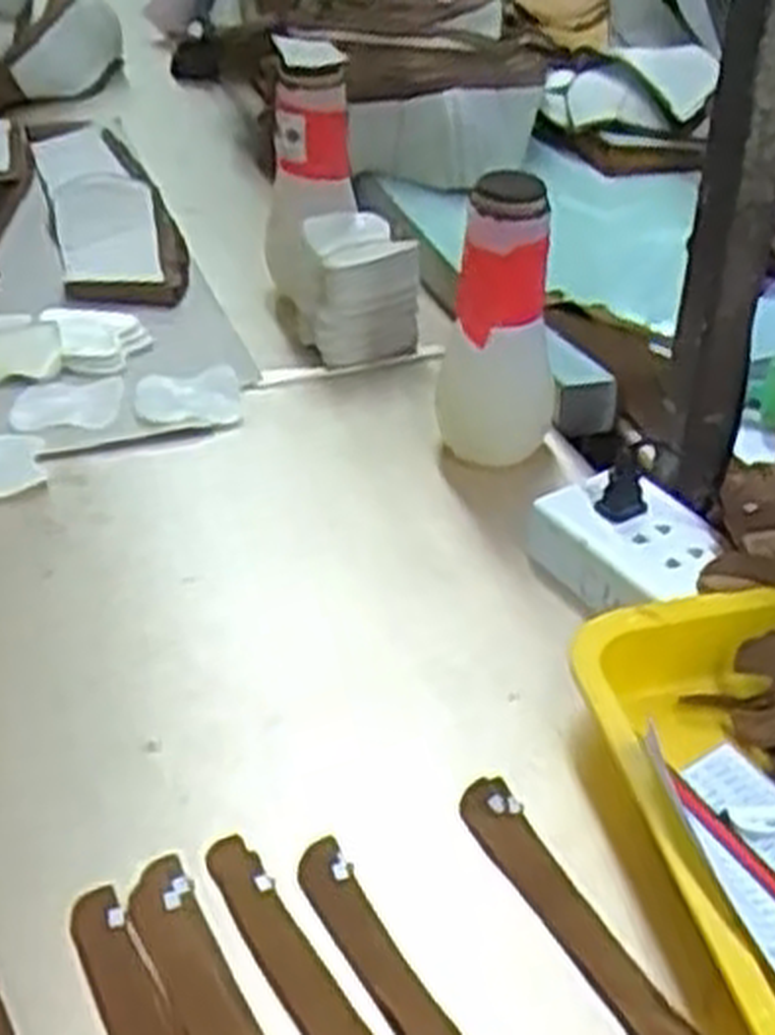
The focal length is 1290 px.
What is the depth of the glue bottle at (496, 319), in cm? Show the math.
Edges: (496, 171), (496, 468)
Real span ≈ 17.5 cm
Apparent span = 468 - 171 = 297 px
Depth = focal length * real span / apparent span = 1290 * 17.5 / 297 = 76.0 cm
